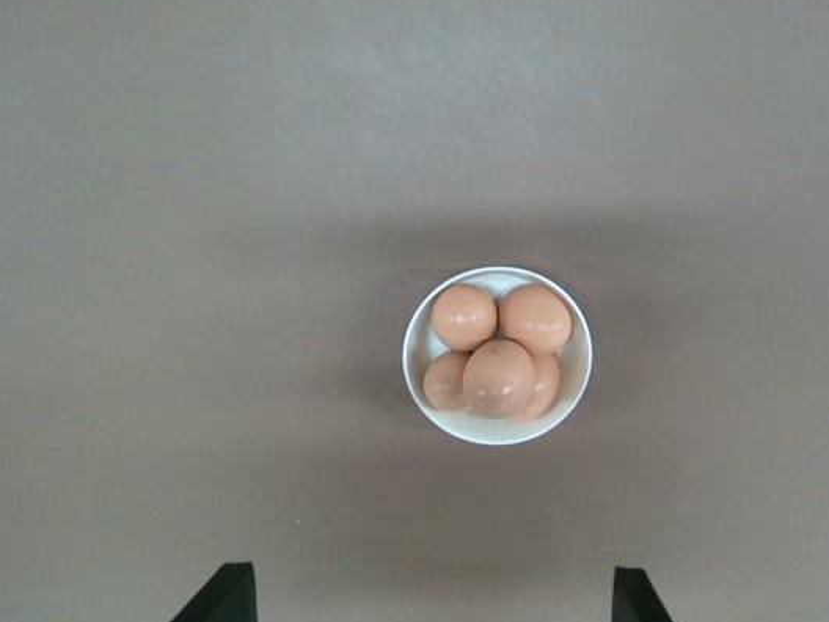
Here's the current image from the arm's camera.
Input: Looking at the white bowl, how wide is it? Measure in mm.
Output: 122
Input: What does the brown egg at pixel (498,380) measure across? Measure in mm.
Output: 44
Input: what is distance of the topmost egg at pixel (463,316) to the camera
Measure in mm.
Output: 372
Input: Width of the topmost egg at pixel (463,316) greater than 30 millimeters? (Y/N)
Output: Y
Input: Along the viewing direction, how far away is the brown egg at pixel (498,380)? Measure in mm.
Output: 370
